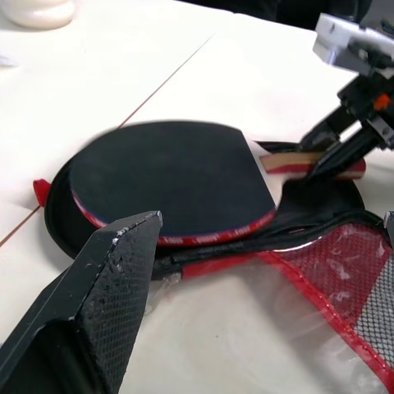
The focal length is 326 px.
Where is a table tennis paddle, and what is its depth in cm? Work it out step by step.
Location: (173, 180)
Endpoints: (68, 178), (281, 187)
Size in pixels = sqrt((281 - 68)^2 + (187 - 178)^2) = 213 px
Physical size ≈ 16.5 cm
Depth = focal length * physical size / size in pixels = 326 * 16.5 / 213 = 25.3 cm
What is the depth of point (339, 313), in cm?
21.4
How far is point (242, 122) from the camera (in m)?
0.371
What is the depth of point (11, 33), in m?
0.466
